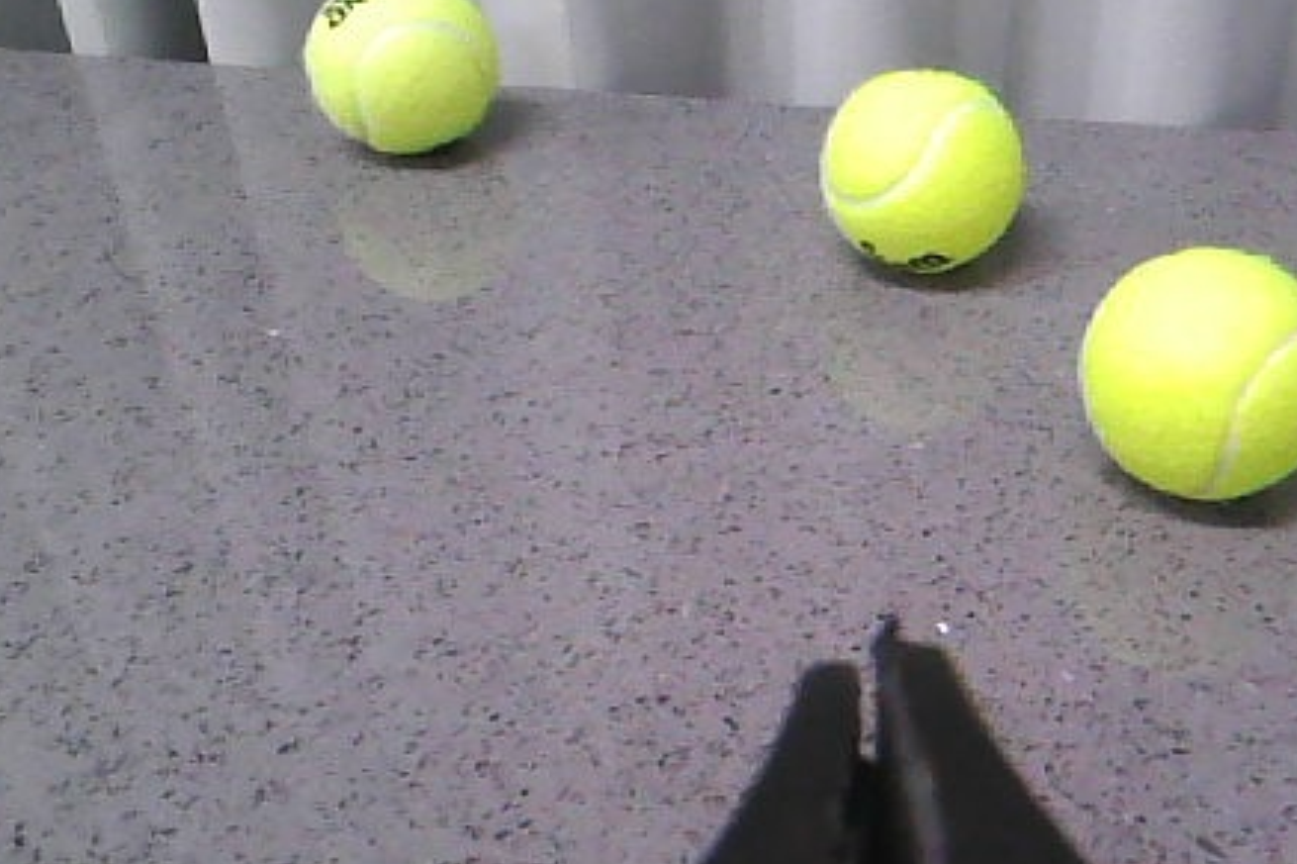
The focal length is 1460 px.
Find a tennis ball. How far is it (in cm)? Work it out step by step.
Position in the image: (1212, 354)
Edges: (1210, 250), (1210, 500)
Apparent span = 500 - 250 = 250 px
True span ≈ 6.4 cm
Distance = focal length · true span / apparent span = 1460 · 6.4 / 250 = 37.4 cm
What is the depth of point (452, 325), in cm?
46.3
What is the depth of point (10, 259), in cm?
49.4
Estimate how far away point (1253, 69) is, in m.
0.613
